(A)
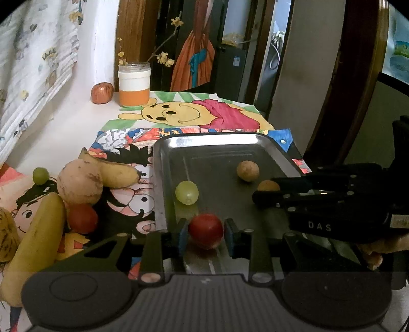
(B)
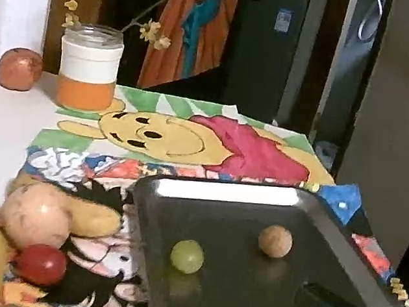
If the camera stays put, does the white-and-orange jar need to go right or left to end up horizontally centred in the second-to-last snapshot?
right
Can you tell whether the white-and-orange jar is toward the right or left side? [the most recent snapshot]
left
